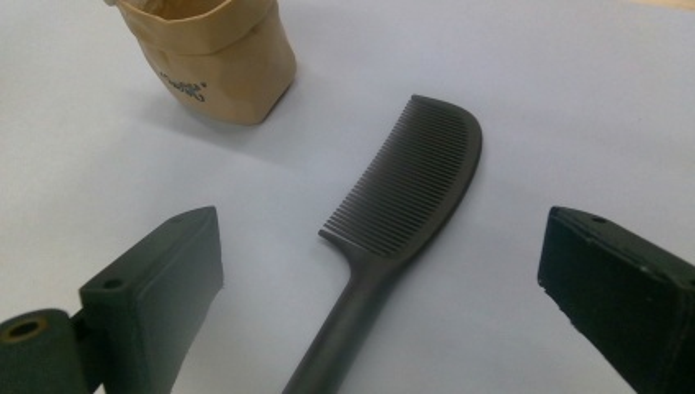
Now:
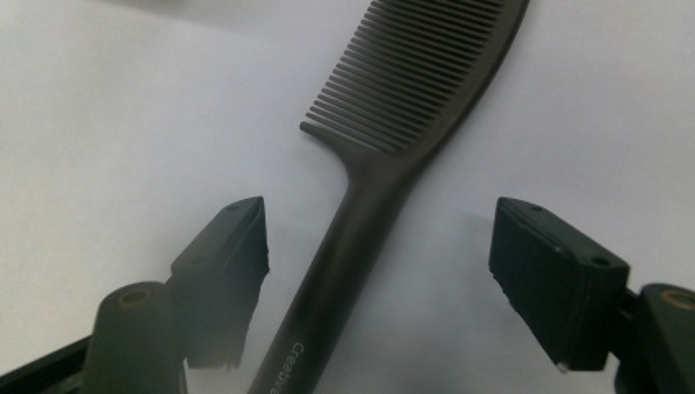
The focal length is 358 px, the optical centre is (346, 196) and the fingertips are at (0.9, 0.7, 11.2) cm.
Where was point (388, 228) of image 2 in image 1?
[378, 313]
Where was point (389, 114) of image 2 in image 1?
[383, 228]
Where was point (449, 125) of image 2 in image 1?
[426, 239]
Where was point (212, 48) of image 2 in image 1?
[260, 173]
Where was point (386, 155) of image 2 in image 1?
[379, 257]
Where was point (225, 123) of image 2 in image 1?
[261, 226]
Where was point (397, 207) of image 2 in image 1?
[385, 297]
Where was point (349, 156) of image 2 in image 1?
[353, 257]
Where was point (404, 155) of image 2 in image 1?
[392, 258]
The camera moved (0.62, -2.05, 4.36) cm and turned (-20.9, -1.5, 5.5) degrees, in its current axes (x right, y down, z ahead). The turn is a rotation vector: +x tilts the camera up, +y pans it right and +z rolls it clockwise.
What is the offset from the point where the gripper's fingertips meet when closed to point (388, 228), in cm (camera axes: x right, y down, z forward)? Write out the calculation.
In image 1: (378, 313)
Lens distortion: small
Without the rotation = (378, 313) rotated by (20.9, 1.5, -5.5) degrees = (390, 175)
Parallax in y = 175 - 228 = -53 px
Pixels from centre = 175 - 196 = -21 px
Depth = (focal length * move down - pixels from centre * move ahead) / parallax = (358 * (-2.05) - (-21) * 4.36) / (-53) = (-733.9 - (-91.56)) / (-53) = -642.34 / (-53) = 12.1 cm
Right of the camera = (x - centre x) * depth / focal length = (388 - 346) * 12.1 / 358 = 1.4 cm
Down from the camera = (y - centre y) * depth / focal length = (228 - 196) * 12.1 / 358 = 1.1 cm
Offset = (right, down, depth) - fingertips = (1.4, 1.1, 12.1) - (0.9, 0.7, 11.2) = (0.5, 0.4, 0.9) cm
If I closed now, would that point be between the fingertips? maybe
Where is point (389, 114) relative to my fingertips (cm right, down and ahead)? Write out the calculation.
In image 1: (383, 228)
Lens distortion: small
Without the rotation = (383, 228) rotated by (20.9, 1.5, -5.5) degrees = (391, 90)
Parallax in y = 90 - 114 = -24 px
Pixels from centre = 90 - 196 = -106 px
Depth = (focal length * move down - pixels from centre * move ahead) / parallax = (358 * (-2.05) - (-106) * 4.36) / (-24) = (-733.9 - (-462.16)) / (-24) = -271.74 / (-24) = 11.3 cm
Right of the camera = (x - centre x) * depth / focal length = (389 - 346) * 11.3 / 358 = 1.4 cm
Down from the camera = (y - centre y) * depth / focal length = (114 - 196) * 11.3 / 358 = -2.6 cm
Offset = (right, down, depth) - fingertips = (1.4, -2.6, 11.3) - (0.9, 0.7, 11.2) = (0.5, -3.3, 0.1) cm
If I closed now, would that point be between the fingertips? no
